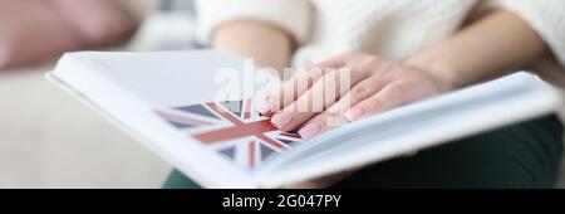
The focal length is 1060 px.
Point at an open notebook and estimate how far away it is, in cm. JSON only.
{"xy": [247, 134], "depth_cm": 88.6}
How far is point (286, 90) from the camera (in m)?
0.986
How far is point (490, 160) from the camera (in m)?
1.100
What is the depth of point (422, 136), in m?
0.805
